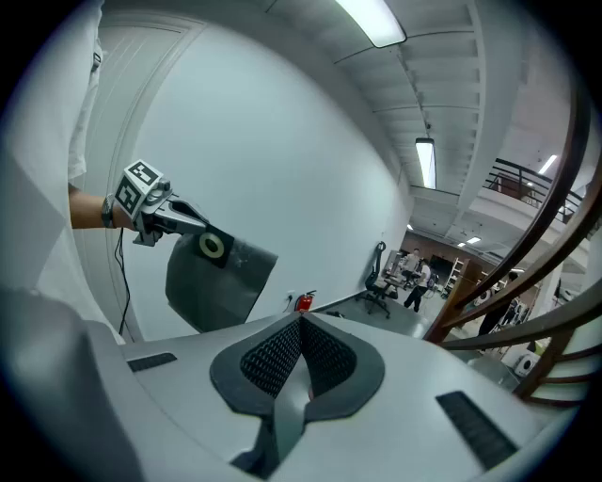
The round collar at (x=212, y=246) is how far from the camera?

roughly 0.26m

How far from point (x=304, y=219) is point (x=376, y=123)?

roughly 1.50m

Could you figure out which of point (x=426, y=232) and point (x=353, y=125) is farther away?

point (x=426, y=232)

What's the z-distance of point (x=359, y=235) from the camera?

roughly 1.77m

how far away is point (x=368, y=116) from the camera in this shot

roughly 1.16m

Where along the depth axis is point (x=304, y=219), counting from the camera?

roughly 1.12m

